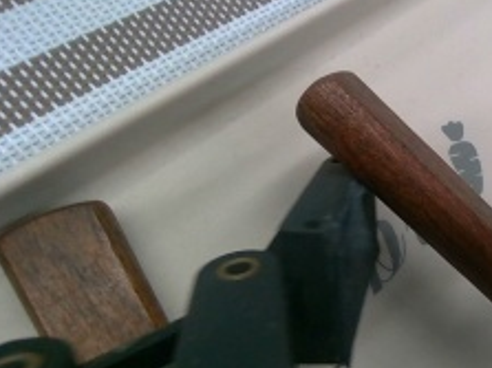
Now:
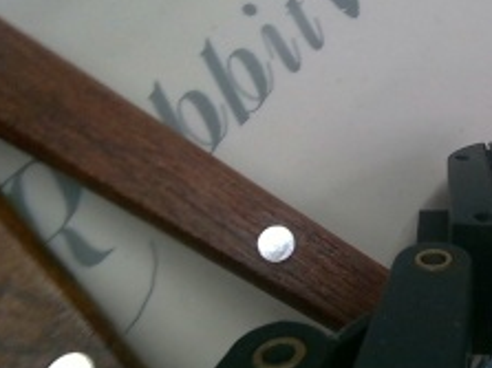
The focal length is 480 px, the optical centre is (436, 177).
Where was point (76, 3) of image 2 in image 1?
[252, 169]
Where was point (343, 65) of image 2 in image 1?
hidden
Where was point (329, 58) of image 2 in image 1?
hidden
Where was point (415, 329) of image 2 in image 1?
on the gripper
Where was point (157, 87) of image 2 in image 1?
hidden
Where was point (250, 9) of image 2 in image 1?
hidden
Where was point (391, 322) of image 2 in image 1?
on the gripper
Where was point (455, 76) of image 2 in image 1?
out of view
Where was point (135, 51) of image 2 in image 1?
hidden
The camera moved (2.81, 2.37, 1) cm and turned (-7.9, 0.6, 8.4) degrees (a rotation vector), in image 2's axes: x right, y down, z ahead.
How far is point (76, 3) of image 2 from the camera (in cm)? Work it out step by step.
In image 1: (252, 169)
Lens distortion: too large to triangulate
Depth by eye ≈ 9.1 cm
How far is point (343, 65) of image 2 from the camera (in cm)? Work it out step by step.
In image 1: hidden, so can't triangulate
Depth by eye ≈ 10.8 cm
